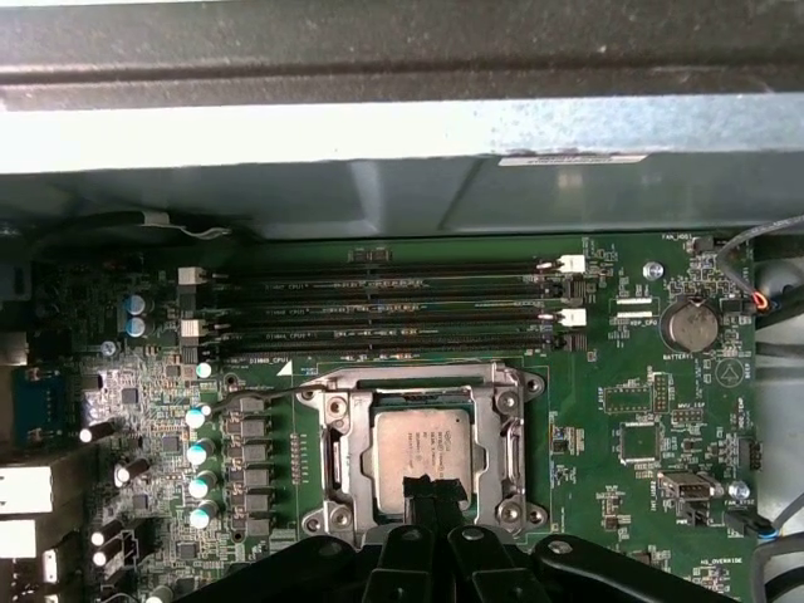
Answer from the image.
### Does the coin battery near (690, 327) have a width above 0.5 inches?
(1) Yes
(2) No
1

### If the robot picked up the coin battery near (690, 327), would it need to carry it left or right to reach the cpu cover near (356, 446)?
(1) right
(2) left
2

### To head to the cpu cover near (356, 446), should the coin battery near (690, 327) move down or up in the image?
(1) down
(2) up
1

